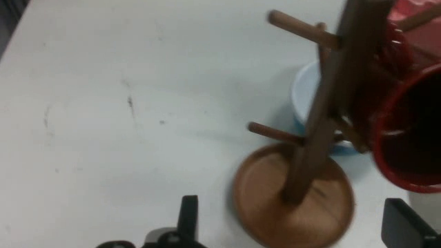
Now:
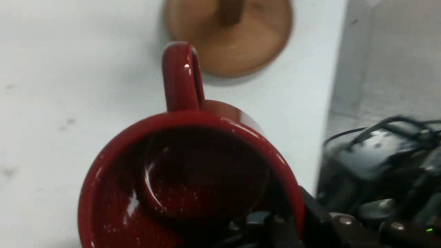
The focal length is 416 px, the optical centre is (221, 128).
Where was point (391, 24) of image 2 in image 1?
hidden
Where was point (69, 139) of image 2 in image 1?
out of view
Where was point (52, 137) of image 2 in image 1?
out of view
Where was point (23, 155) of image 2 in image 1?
out of view
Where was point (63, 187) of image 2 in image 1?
out of view
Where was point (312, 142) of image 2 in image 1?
out of view
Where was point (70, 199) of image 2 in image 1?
out of view
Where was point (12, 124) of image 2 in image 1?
out of view
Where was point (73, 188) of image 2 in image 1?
out of view
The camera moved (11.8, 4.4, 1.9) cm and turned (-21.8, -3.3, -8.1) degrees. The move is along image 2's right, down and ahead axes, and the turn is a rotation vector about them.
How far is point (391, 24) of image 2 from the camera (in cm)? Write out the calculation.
In image 1: hidden, so can't triangulate
Depth ≈ 112.7 cm
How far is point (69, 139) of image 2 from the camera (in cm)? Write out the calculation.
In image 1: out of view, so can't triangulate
Depth ≈ 44.8 cm
